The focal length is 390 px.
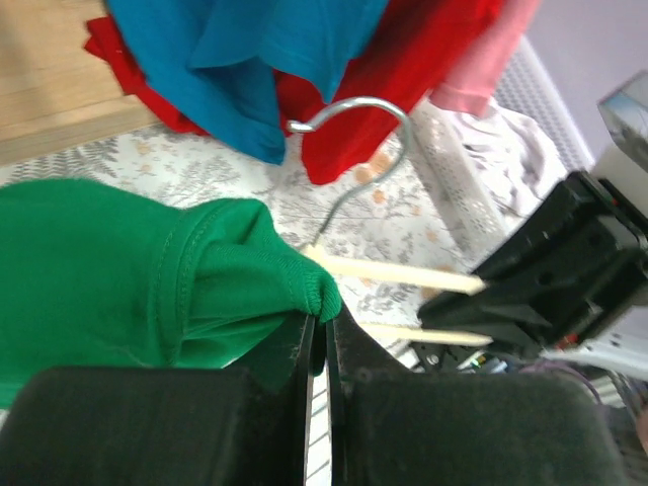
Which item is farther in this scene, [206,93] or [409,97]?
[206,93]

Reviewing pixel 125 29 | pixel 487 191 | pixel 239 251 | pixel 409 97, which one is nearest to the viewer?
pixel 239 251

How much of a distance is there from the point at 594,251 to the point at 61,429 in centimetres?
23.7

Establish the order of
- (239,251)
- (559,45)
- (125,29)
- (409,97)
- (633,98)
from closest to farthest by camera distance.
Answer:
(239,251)
(633,98)
(409,97)
(125,29)
(559,45)

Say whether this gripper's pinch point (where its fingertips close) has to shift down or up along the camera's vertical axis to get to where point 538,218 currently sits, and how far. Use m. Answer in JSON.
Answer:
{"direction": "up", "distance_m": 0.037}

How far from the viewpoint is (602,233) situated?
0.20 meters

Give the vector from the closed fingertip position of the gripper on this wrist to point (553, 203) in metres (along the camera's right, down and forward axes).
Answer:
(0.136, -0.045, 0.079)

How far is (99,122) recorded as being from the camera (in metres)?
0.45

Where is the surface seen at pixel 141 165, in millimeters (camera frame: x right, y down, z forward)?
(-233, -104, 492)

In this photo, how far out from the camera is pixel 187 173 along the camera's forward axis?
51.1 centimetres

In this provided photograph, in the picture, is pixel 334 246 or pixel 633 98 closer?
pixel 633 98

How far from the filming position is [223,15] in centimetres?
43.7

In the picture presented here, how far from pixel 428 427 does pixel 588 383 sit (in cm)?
82.5

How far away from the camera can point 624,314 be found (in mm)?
223

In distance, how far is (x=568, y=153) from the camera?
0.67 metres

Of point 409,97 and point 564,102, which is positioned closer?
point 409,97

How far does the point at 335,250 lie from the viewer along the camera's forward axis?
0.56 meters

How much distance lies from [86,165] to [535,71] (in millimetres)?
700

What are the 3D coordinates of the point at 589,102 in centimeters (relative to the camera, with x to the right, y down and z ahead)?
(42.6, -23.6, 63.0)

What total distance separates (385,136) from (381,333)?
0.25 meters

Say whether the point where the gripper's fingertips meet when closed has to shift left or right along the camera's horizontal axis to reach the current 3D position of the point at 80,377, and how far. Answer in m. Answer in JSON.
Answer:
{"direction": "left", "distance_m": 0.018}

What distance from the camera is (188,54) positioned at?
1.561 ft

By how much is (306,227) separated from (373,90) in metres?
0.24

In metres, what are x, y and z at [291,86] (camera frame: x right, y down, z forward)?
(-0.044, -0.202, 0.490)

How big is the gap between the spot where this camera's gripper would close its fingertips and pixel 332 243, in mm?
414

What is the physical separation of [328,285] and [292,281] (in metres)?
0.01

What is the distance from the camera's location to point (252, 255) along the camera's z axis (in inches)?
5.42
